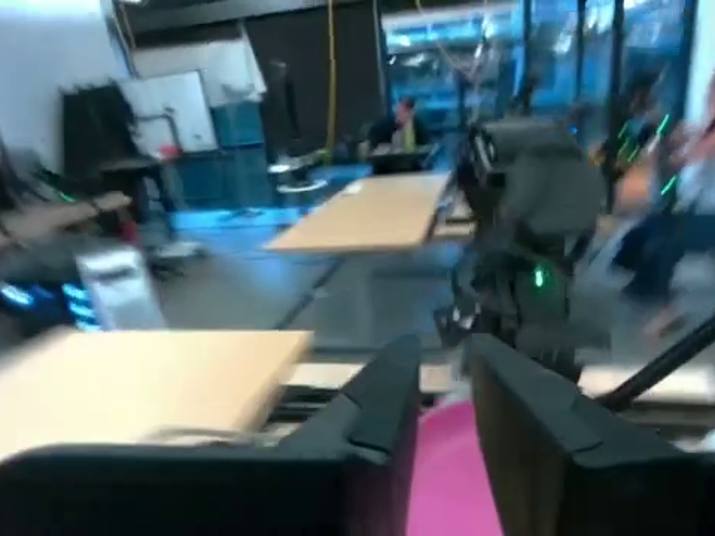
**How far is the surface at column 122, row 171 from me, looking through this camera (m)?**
4.04 m

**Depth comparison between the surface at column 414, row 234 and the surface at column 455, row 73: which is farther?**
the surface at column 455, row 73

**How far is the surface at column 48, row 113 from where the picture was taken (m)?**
3.72 m

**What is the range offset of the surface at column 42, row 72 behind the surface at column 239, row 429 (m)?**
2.85 m

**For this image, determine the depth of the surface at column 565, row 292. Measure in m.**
0.35 m

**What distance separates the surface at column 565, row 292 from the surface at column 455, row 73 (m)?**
3.58 m

